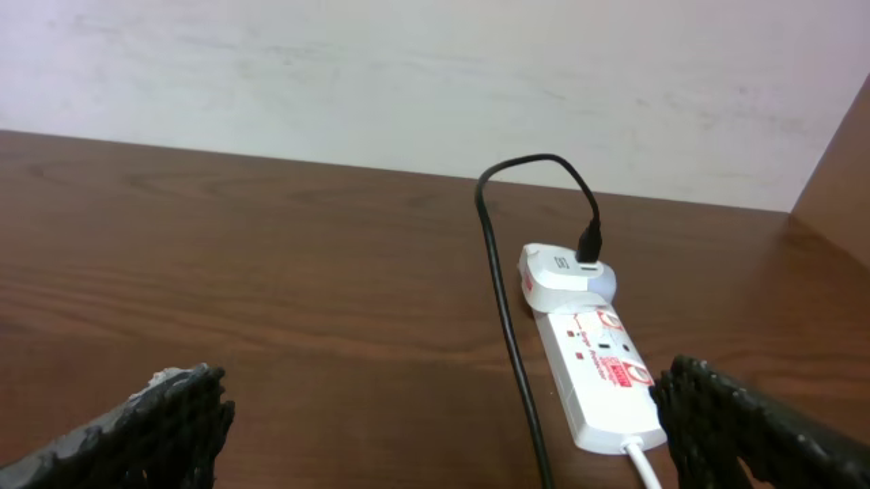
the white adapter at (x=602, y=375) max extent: 0.16 m
